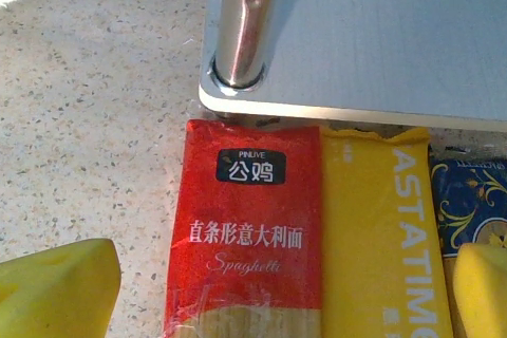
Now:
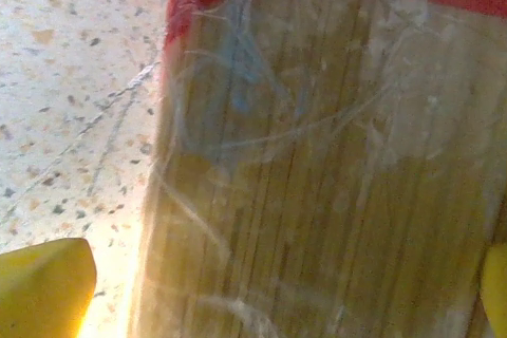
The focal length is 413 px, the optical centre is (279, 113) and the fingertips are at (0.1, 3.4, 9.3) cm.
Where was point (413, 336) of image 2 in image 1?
out of view
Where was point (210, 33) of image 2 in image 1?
[185, 334]
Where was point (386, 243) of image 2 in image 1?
out of view
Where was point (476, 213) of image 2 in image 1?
out of view
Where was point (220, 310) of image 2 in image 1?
out of view
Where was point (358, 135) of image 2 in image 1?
out of view
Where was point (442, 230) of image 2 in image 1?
out of view
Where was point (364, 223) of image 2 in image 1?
out of view
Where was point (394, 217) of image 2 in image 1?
out of view
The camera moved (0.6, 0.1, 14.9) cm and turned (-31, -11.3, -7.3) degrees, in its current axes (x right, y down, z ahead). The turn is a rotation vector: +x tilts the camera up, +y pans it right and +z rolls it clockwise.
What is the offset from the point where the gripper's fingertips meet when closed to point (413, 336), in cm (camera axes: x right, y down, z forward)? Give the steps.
In image 1: out of view, so can't triangulate
Estimated depth ≈ 8.9 cm
Right of the camera = (x − centre x) × depth / focal length = (413 − 279) × 8.9 / 413 = 2.9 cm
Down from the camera = (y − centre y) × depth / focal length = (336 − 113) × 8.9 / 413 = 4.8 cm
From the fingertips = (right, down, depth) − fingertips = (2.9, 4.8, 8.9) − (0.1, 3.4, 9.3) = (2.8, 1.4, -0.4) cm
If I closed now, would that point be between the fingertips? maybe
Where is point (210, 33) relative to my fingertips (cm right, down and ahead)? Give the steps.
In image 1: (185, 334)
Lens distortion: small
Without the rotation = (185, 334) rotated by (31, 11.3, 7.3) degrees = (265, 84)
Disparity in x = 265 − 210 = 55 px
Pixels from centre = 265 − 279 = -14 px
Depth = (focal length × move right − pixels from centre × move ahead) / disparity = (413 × 0.6 − (-14) × 14.9) / 55 = (247.8 − (-208.6)) / 55 = 456.4 / 55 = 8.3 cm
Right of the camera = (x − centre x) × depth / focal length = (210 − 279) × 8.3 / 413 = -1.4 cm
Down from the camera = (y − centre y) × depth / focal length = (33 − 113) × 8.3 / 413 = -1.6 cm
From the fingertips = (right, down, depth) − fingertips = (-1.4, -1.6, 8.3) − (0.1, 3.4, 9.3) = (-1.5, -5.0, -1.0) cm
If I closed now, would that point be between the fingertips? no
